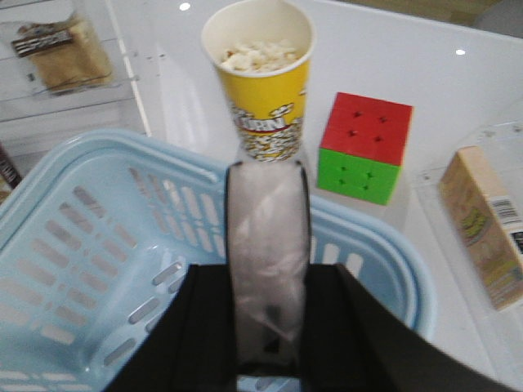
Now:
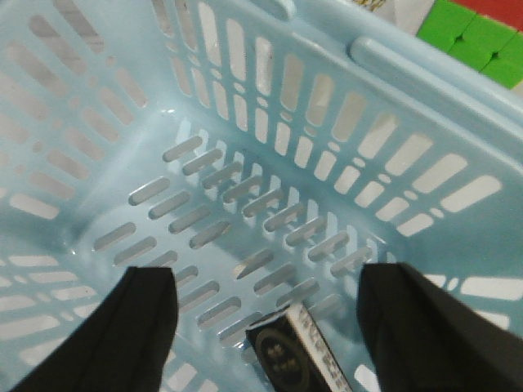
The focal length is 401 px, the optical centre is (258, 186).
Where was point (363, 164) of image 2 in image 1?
hidden
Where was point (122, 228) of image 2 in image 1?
[124, 344]
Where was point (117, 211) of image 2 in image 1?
[120, 331]
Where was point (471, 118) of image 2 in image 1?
[322, 223]
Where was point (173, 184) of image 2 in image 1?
[161, 302]
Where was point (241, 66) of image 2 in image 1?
[197, 210]
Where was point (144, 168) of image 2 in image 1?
[138, 293]
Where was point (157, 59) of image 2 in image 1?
[142, 213]
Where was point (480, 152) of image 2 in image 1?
[337, 241]
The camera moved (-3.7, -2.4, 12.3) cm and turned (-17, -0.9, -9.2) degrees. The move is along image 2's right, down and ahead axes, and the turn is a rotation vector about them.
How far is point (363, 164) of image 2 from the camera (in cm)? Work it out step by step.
Same point in image 1: hidden, so can't triangulate
Estimated depth ≈ 26.1 cm
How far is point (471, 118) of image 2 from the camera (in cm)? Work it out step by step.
Same point in image 1: (322, 223)
Lens distortion: small
Without the rotation = (322, 223) rotated by (17, 0.9, 9.2) degrees = (332, 114)
Disparity in x = 332 − 471 = -139 px
Pixels from centre = 332 − 258 = 74 px
Depth = (focal length × move right − pixels from centre × move ahead) / disparity = (401 × (-3.7) − 74 × 12.3) / (-139) = (-1483.7 − 910.2) / (-139) = -2393.9 / (-139) = 17.2 cm
